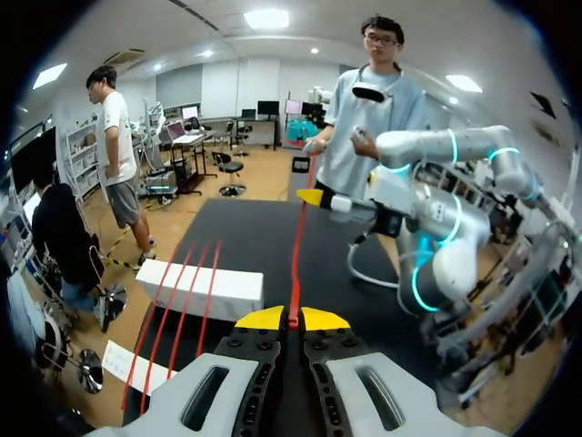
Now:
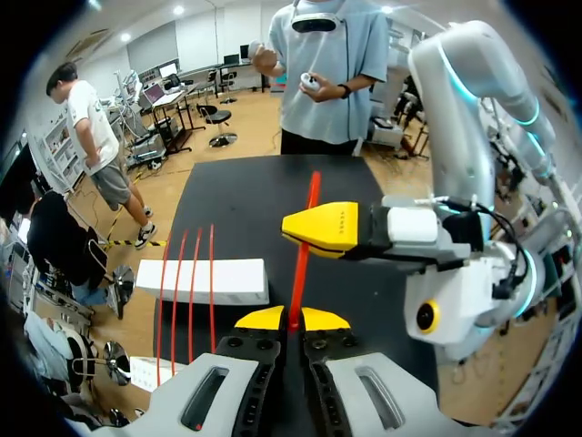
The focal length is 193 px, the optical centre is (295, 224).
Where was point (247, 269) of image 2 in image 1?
[247, 280]
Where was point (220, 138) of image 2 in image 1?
[230, 188]
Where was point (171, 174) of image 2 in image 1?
[179, 212]
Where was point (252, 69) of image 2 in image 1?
[267, 126]
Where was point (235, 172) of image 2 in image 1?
[244, 210]
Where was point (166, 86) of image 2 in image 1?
[186, 128]
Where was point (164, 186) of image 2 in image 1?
[170, 222]
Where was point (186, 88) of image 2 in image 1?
[205, 133]
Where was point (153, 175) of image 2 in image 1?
[162, 209]
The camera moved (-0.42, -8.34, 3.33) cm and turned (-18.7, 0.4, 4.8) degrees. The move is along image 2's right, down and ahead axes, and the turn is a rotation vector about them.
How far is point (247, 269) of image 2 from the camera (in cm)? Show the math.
Same point in image 1: (247, 280)
Lens distortion: small
Corrected for the turn = (247, 280) rotated by (18.7, -0.4, -4.8) degrees = (250, 219)
Shift in y = 219 - 269 = -50 px
Pixels from centre = 219 - 224 = -5 px
Depth = (focal length * move down - pixels from centre * move ahead) / shift = (193 * (-8.34) - (-5) * 3.33) / (-50) = (-1609.62 - (-16.65)) / (-50) = -1592.97 / (-50) = 31.9 cm
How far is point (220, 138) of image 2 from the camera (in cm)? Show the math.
Same point in image 1: (230, 188)
Lens distortion: too large to triangulate
Depth by eye ≈ 212.1 cm
